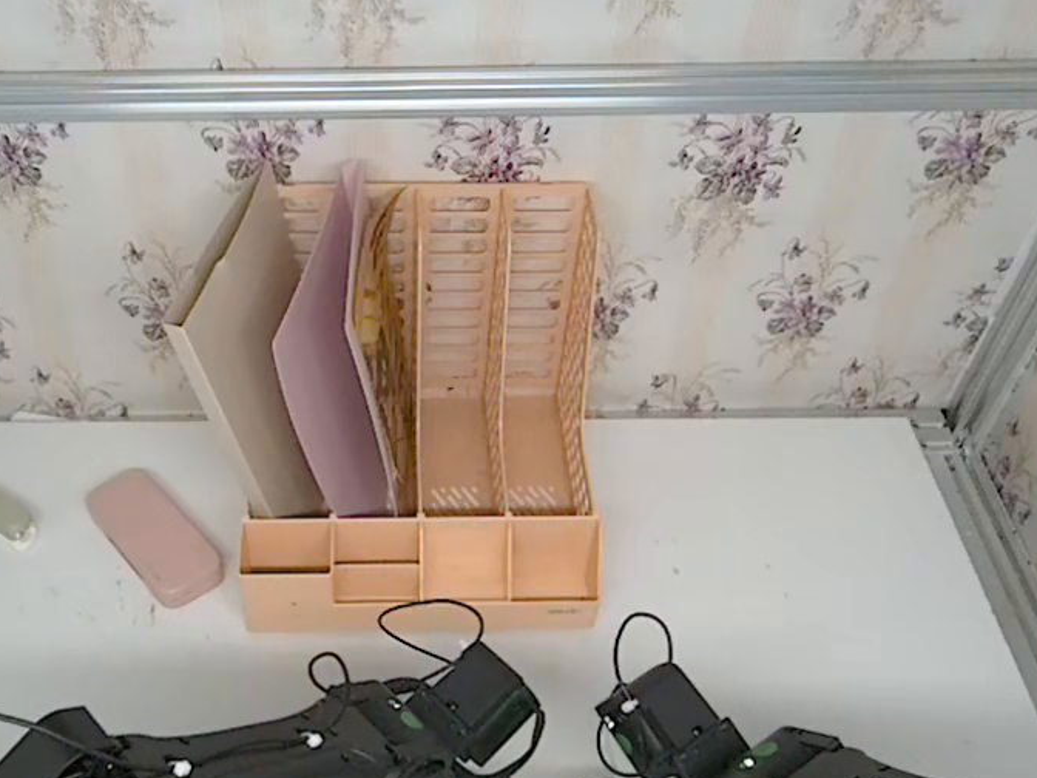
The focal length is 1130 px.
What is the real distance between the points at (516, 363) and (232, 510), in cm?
38.6
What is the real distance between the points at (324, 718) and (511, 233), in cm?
61.0
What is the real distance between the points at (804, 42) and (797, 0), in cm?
3.9
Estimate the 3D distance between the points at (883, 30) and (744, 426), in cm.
42.1
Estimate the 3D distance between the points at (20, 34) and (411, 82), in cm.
33.3
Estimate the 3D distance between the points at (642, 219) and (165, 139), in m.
0.46
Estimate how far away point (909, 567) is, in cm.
111.2
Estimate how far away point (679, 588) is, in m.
1.09
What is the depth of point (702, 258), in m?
1.14
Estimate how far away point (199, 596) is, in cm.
107.5
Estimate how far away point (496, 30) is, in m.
0.97
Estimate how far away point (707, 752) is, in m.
0.72
